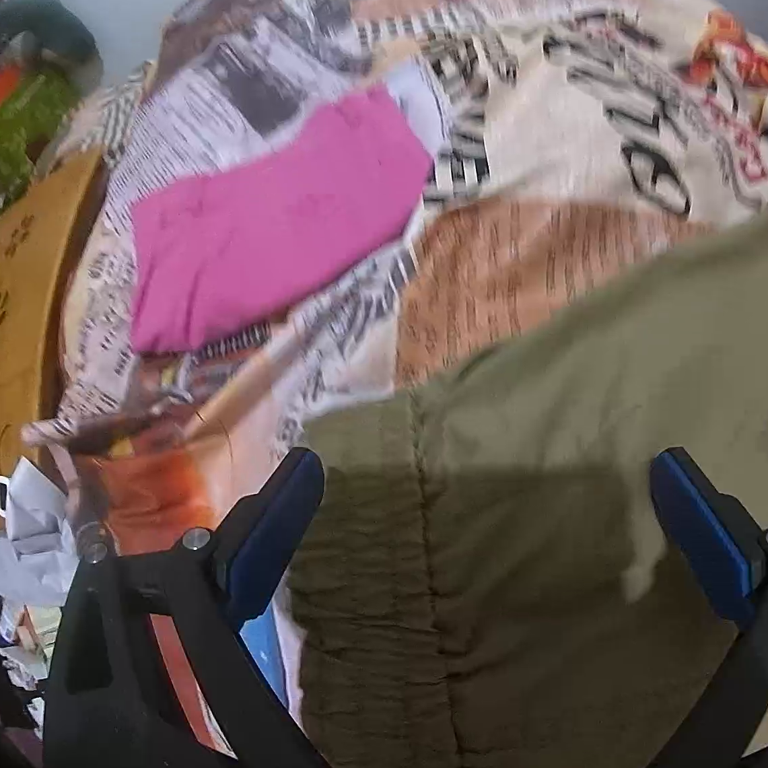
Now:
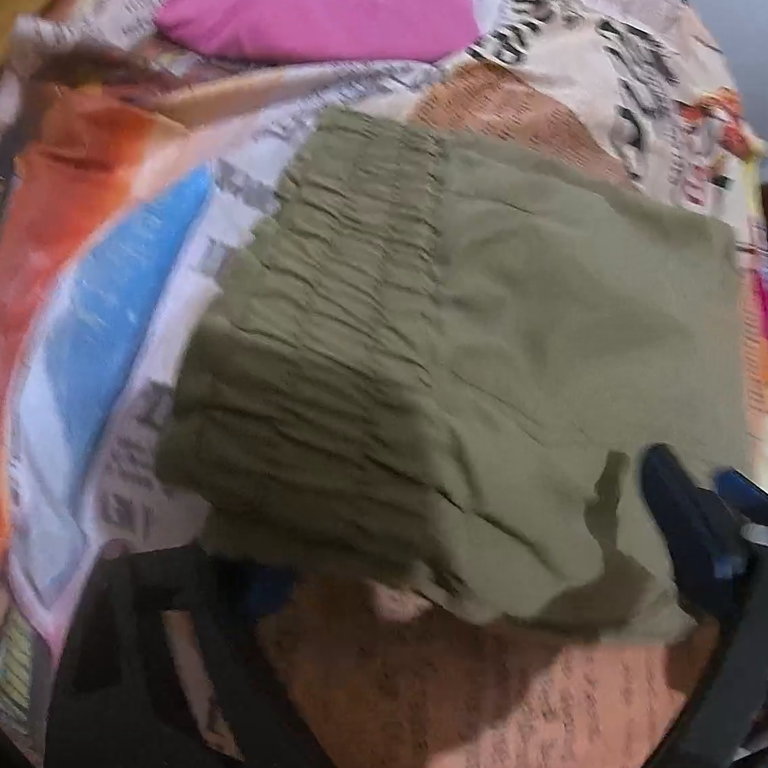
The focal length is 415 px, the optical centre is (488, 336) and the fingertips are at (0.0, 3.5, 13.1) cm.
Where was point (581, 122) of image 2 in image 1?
[590, 204]
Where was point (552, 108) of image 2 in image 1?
[548, 212]
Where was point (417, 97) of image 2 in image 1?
[396, 314]
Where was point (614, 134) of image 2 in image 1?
[635, 181]
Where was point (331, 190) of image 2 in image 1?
[335, 583]
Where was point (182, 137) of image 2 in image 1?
[224, 444]
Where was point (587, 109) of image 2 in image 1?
[588, 182]
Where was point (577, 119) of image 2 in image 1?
[583, 204]
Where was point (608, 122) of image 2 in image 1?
[620, 175]
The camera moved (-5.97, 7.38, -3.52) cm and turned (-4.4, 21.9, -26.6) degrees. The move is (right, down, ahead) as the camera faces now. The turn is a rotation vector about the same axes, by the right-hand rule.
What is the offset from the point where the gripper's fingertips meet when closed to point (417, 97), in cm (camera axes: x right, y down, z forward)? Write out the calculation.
In image 1: (396, 314)
Lens distortion: significant, but it mostly cancels in the depth
Without the rotation = (396, 314) rotated by (4.4, -21.9, 26.6) degrees = (242, 189)
Shift in x = 242 - 417 = -175 px
Pixels from centre = 242 - 488 = -246 px
Depth = (focal length × move right - pixels from centre × move ahead) / shift = (415 × (-5.97) - (-246) × (-3.52)) / (-175) = (-2477.55 - 865.92) / (-175) = -3343.47 / (-175) = 19.1 cm
Right of the camera ≈ -3.7 cm
Down from the camera ≈ -12.7 cm
From the fingertips = (right, down, depth) - fingertips = (-3.7, -12.7, 19.1) - (0.0, 3.5, 13.1) = (-3.7, -16.2, 6.0) cm
Between the fingers? no
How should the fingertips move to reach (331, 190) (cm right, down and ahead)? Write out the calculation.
In image 1: (335, 583)
Lens distortion: too large to triangulate
Estimated depth ≈ 11.7 cm
Right of the camera ≈ -4.9 cm
Down from the camera ≈ -4.6 cm
From the fingertips = (right, down, depth) - fingertips = (-4.9, -4.6, 11.7) - (0.0, 3.5, 13.1) = (-4.9, -8.1, -1.4) cm
Between the fingers? no
